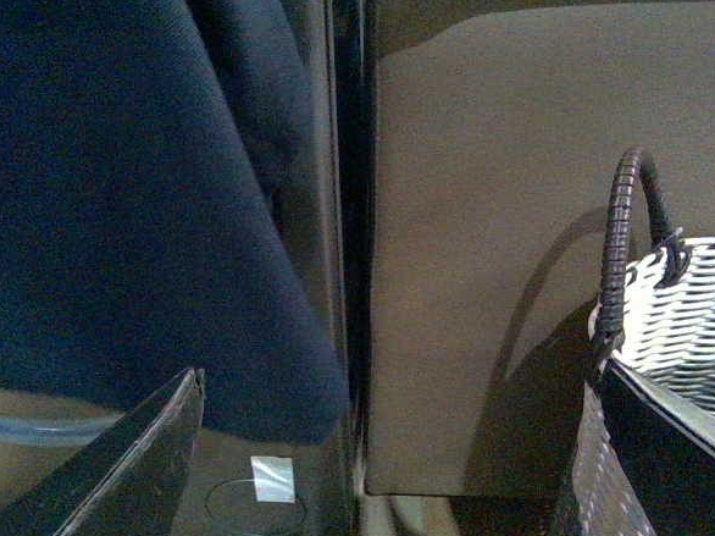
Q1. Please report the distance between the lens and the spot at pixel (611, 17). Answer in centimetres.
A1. 25.3 cm.

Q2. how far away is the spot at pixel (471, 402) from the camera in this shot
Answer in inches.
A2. 16.0 in.

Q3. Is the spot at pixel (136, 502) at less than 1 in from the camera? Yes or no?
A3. No.

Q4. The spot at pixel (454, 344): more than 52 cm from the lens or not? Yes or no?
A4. No.

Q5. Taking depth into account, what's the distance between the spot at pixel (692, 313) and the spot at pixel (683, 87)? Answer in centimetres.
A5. 14.7 cm.

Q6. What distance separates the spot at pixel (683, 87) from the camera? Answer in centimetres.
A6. 26.7 cm.

